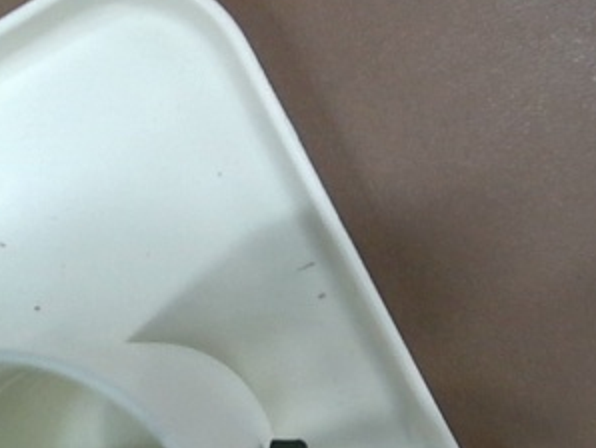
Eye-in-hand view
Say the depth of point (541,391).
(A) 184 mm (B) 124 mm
A
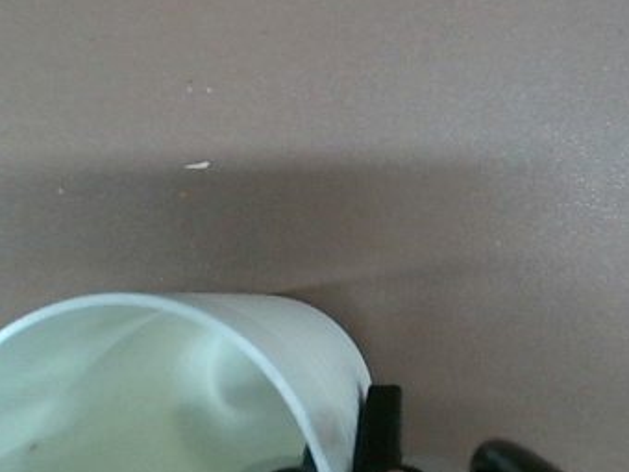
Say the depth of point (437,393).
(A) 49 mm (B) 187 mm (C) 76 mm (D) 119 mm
B
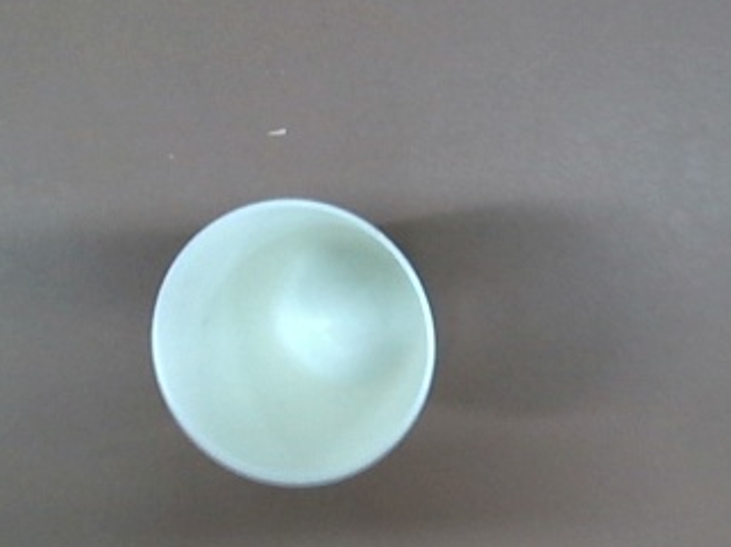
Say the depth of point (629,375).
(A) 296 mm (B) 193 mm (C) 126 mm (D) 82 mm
A
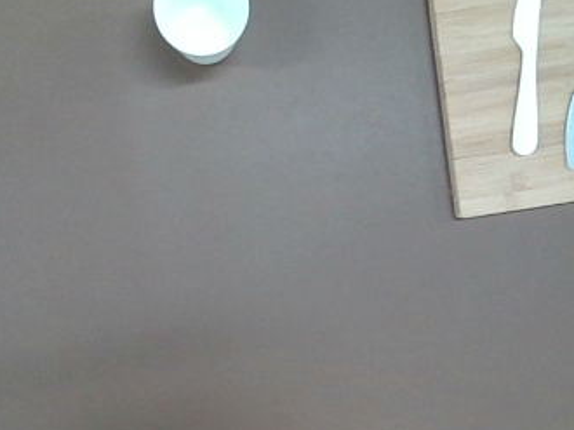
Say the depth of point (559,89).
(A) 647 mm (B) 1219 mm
A
